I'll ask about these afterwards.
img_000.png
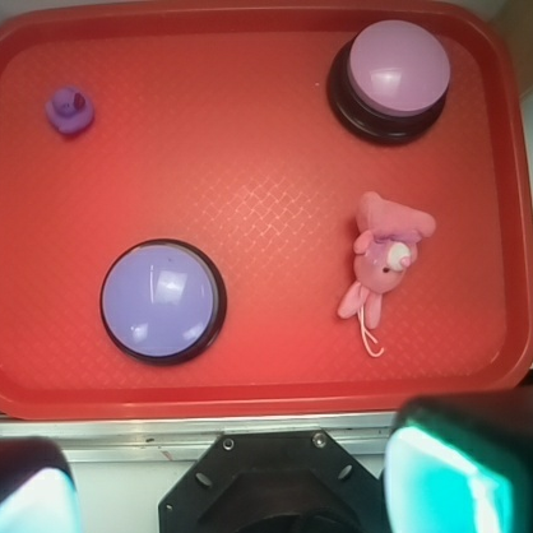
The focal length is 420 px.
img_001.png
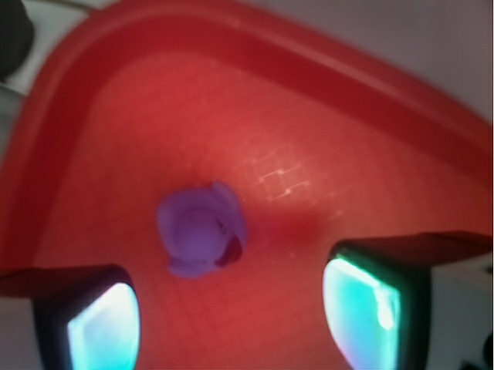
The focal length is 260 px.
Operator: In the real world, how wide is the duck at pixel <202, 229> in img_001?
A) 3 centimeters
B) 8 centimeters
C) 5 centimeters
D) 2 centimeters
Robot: A
